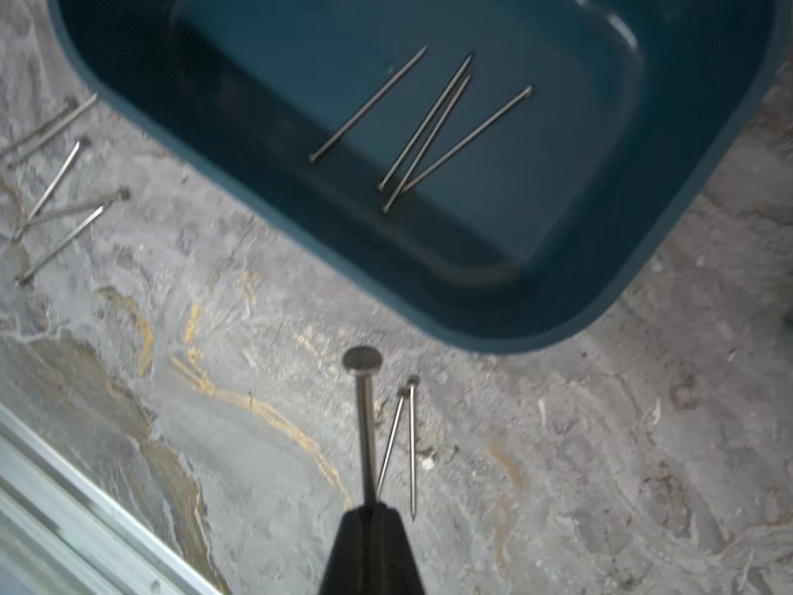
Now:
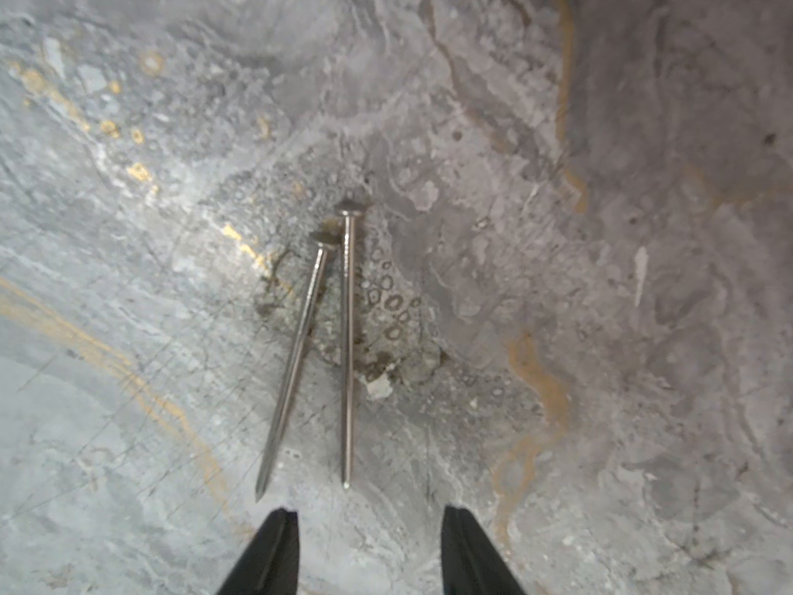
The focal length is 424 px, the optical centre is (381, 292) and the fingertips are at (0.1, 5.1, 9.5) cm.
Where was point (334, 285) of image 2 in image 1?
[406, 414]
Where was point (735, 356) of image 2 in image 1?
[601, 452]
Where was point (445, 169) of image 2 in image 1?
[450, 367]
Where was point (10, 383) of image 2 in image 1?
[267, 456]
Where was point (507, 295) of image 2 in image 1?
[482, 419]
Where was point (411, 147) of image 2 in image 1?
[435, 359]
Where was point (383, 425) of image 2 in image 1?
[430, 483]
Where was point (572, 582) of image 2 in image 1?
out of view
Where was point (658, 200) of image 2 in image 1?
[542, 379]
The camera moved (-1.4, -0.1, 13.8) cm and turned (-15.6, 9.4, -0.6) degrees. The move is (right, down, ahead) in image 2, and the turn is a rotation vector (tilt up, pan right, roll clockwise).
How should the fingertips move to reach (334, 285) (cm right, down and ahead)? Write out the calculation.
Match in image 1: (406, 414)
Lens distortion: small, but non-square pixels can throw off triangulation
Depth by eye ≈ 9.6 cm
Right of the camera = (x - centre x) * depth / focal length = (334 - 381) * 9.6 / 424 = -1.1 cm
Down from the camera = (y - centre y) * depth / focal length = (285 - 292) * 9.6 / 424 = -0.2 cm
Offset = (right, down, depth) - fingertips = (-1.1, -0.2, 9.6) - (0.1, 5.1, 9.5) = (-1.2, -5.3, 0.1) cm
Between the fingers? no
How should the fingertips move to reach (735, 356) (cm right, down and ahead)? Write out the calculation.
Match in image 1: (601, 452)
Lens distortion: small
Corrected for the turn = (601, 452) rotated by (15.6, -9.4, 0.6) degrees = (508, 325)
Disparity in x = 508 - 735 = -227 px
Pixels from centre = 508 - 381 = 127 px
Depth = (focal length * move right - pixels from centre * move ahead) / disparity = (424 * (-1.4) - 127 * 13.8) / (-227) = (-593.6 - 1752.6) / (-227) = -2346.2 / (-227) = 10.3 cm
Right of the camera = (x - centre x) * depth / focal length = (735 - 381) * 10.3 / 424 = 8.6 cm
Down from the camera = (y - centre y) * depth / focal length = (356 - 292) * 10.3 / 424 = 1.6 cm
Offset = (right, down, depth) - fingertips = (8.6, 1.6, 10.3) - (0.1, 5.1, 9.5) = (8.5, -3.5, 0.8) cm
Between the fingers? no
